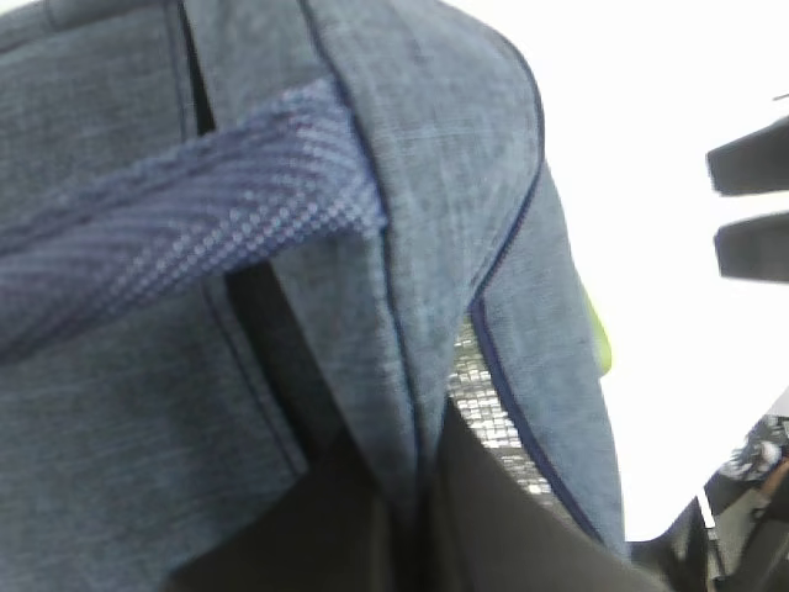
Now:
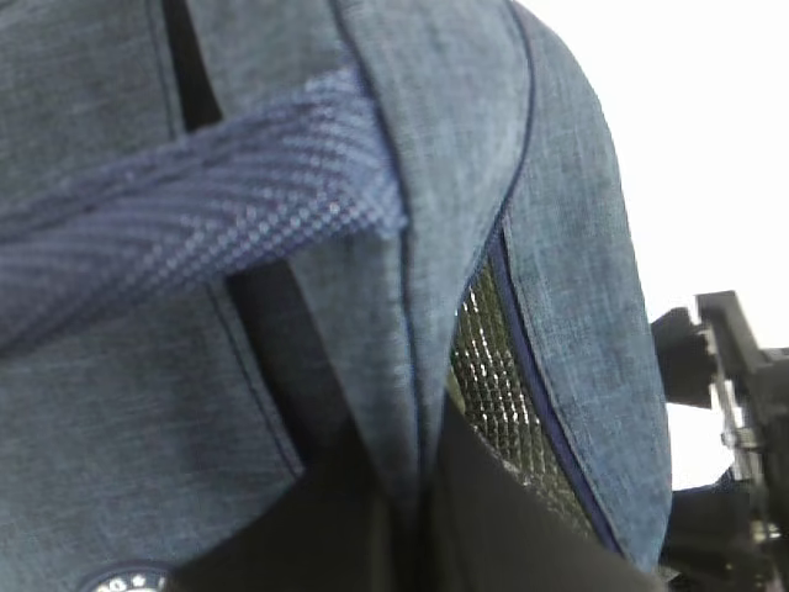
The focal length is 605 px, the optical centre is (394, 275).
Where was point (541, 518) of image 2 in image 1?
on the gripper
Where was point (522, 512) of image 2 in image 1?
on the gripper
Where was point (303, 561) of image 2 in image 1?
on the gripper
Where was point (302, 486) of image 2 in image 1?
on the gripper
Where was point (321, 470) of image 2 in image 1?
on the gripper
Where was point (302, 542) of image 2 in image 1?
on the gripper
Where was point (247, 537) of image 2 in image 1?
on the gripper
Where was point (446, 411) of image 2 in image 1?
on the gripper
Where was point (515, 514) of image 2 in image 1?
on the gripper
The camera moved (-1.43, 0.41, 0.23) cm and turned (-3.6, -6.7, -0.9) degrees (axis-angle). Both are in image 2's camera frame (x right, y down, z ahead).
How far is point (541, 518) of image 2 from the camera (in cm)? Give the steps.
Match in image 1: it moves with the camera, so can't triangulate
Depth ≈ 7.3 cm
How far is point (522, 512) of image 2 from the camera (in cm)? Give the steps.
Match in image 1: it moves with the camera, so can't triangulate
Depth ≈ 7.4 cm
